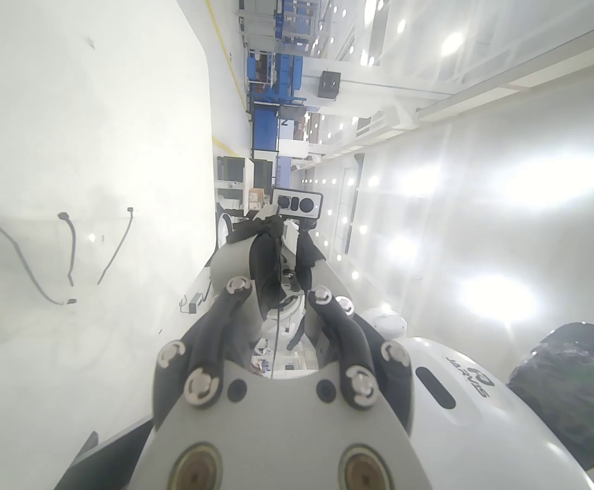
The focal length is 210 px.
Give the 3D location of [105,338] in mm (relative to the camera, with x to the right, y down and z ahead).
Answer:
(-219, 115, 252)

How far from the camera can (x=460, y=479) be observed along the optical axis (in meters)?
0.259

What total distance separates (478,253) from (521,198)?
90.8cm

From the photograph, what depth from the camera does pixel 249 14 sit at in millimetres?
3698

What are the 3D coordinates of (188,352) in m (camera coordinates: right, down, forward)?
(-0.035, 0.039, 0.074)

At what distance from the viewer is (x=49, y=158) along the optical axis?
18.4 centimetres

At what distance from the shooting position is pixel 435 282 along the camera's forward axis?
3878 mm

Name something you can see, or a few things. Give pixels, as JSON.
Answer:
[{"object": "zip tie", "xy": [277, 328]}]

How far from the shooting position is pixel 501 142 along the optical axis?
3099 mm

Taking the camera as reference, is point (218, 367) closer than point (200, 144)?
Yes

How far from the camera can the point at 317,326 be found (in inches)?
3.31

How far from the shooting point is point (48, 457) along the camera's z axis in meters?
0.188

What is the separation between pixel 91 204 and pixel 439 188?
194.59 inches

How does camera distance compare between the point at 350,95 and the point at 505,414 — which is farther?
the point at 350,95

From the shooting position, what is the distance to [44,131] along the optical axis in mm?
179

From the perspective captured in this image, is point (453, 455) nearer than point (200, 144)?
Yes

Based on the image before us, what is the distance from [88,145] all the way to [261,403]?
30.5cm

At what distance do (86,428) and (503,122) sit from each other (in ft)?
16.165
